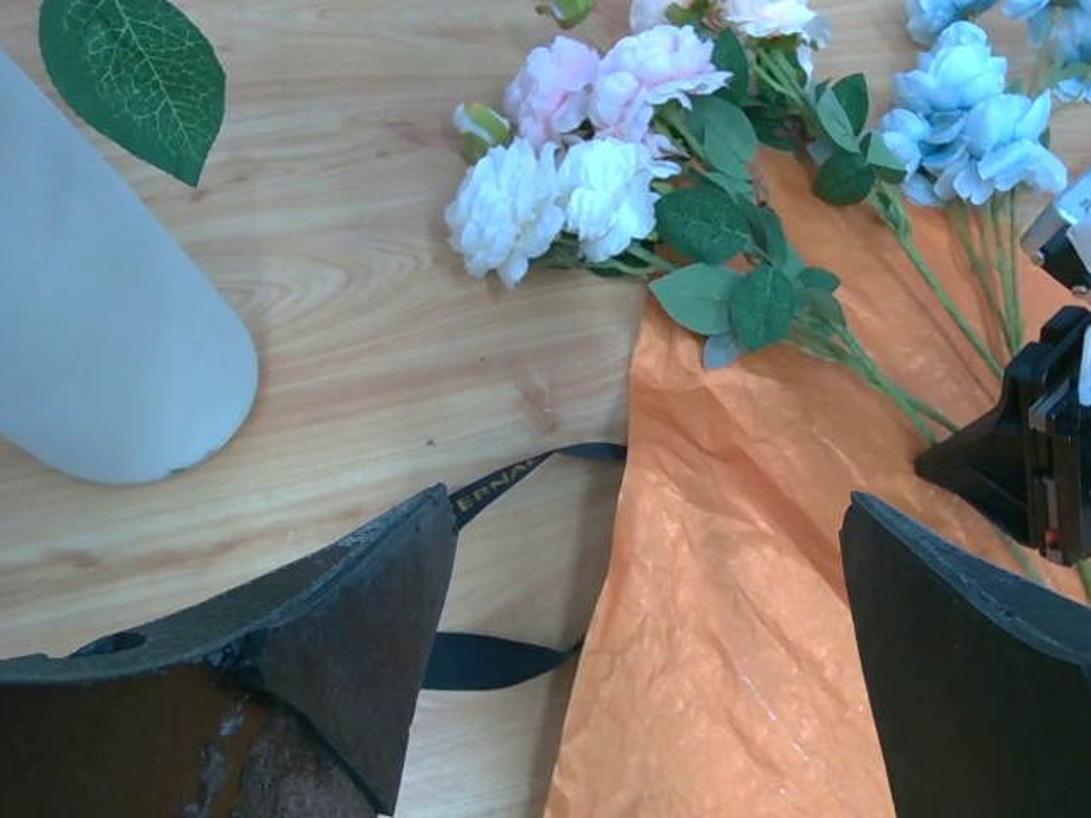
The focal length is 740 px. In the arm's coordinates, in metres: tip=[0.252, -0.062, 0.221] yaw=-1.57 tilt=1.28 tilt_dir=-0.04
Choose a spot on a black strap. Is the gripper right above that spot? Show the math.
Black strap: pixel (478, 663)
Where the gripper would land: (572, 621)
Offset right in the picture ≈ -0.041 m
Offset up in the picture ≈ -0.021 m
Picture right, in the arm's axes = (cos(yaw), sin(yaw)) = (cos(-1.57), sin(-1.57)) = (0.001, -1.000)
Picture up, in the arm's axes = (-sin(yaw), cos(yaw)) = (1.000, 0.001)
Move = offset right × picture right + offset up × picture up = -0.041 × (0.001, -1.000) + (-0.021) × (1.000, 0.001) = (-0.021, 0.041) m
Goal = tip + move = (0.252, -0.062) + (-0.021, 0.041) = (0.231, -0.021) m
Length of the move = √((-0.021)² + 0.041²) = 0.046 m
Lined up (within 0.02 m)? 0.046 ≥ 0.02, so no
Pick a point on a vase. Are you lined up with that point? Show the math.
Vase: pixel (86, 345)
Where the gripper would land: (572, 621)
Offset right in the picture ≈ -0.171 m
Offset up in the picture ≈ 0.068 m
Picture right, in the arm's axes = (cos(yaw), sin(yaw)) = (cos(-1.57), sin(-1.57)) = (0.001, -1.000)
Picture up, in the arm's axes = (-sin(yaw), cos(yaw)) = (1.000, 0.001)
Move = offset right × picture right + offset up × picture up = -0.171 × (0.001, -1.000) + 0.068 × (1.000, 0.001) = (0.068, 0.171) m
Goal = tip + move = (0.252, -0.062) + (0.068, 0.171) = (0.320, 0.109) m
Length of the move = √(0.068² + 0.171²) = 0.184 m
Lined up (within 0.02 m)? 0.184 ≥ 0.02, so no
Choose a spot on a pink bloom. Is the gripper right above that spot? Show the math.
Pink bloom: pixel (548, 94)
Where the gripper would land: (572, 621)
Offset right in the picture ≈ -0.031 m
Offset up in the picture ≈ 0.255 m
Picture right, in the arm's axes = (cos(yaw), sin(yaw)) = (cos(-1.57), sin(-1.57)) = (0.001, -1.000)
Picture up, in the arm's axes = (-sin(yaw), cos(yaw)) = (1.000, 0.001)
Move = offset right × picture right + offset up × picture up = -0.031 × (0.001, -1.000) + 0.255 × (1.000, 0.001) = (0.255, 0.031) m
Goal = tip + move = (0.252, -0.062) + (0.255, 0.031) = (0.507, -0.031) m
Length of the move = √(0.255² + 0.031²) = 0.257 m
Lined up (within 0.02 m)? 0.257 ≥ 0.02, so no
